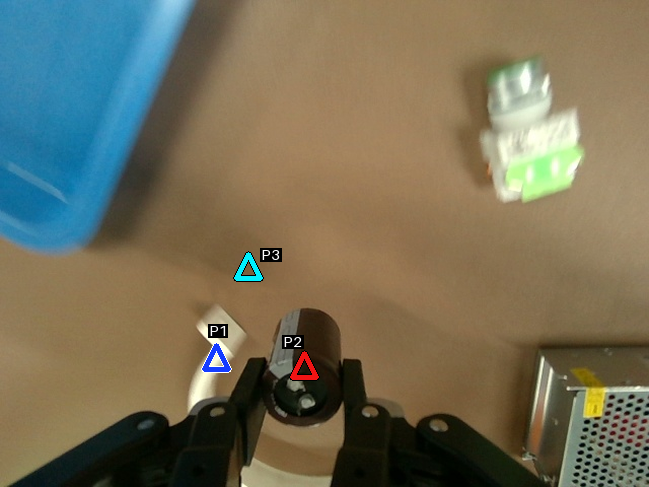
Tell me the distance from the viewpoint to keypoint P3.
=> 248 mm
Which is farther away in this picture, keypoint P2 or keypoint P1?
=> Keypoint P1
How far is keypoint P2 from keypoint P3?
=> 119 mm
